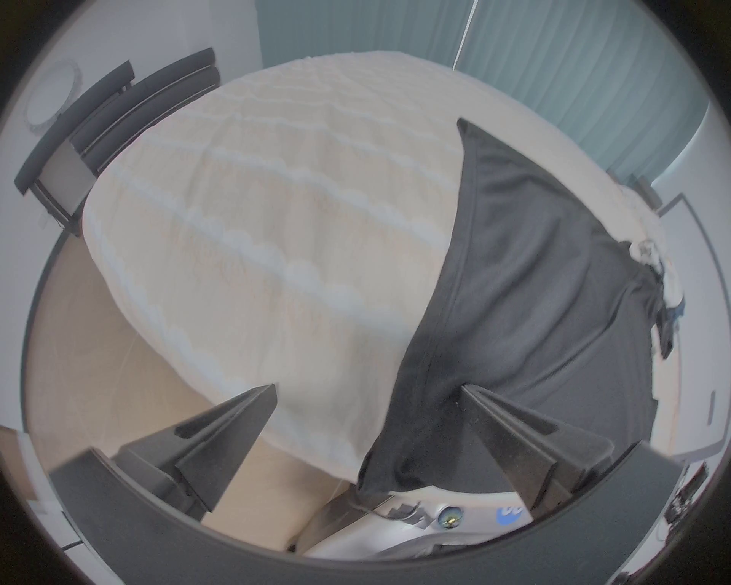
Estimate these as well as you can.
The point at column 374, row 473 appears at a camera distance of 3.5 in.
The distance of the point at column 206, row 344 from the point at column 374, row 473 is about 5.0 in.
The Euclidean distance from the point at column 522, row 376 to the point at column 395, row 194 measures 6.7 in.
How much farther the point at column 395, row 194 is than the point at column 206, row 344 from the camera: 2.2 in.
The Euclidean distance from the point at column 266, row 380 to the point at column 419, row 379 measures 3.4 in.
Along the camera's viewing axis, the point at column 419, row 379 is 4.1 in out.
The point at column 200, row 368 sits 3.8 in from the camera.
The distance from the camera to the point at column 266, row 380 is 3.8 in.
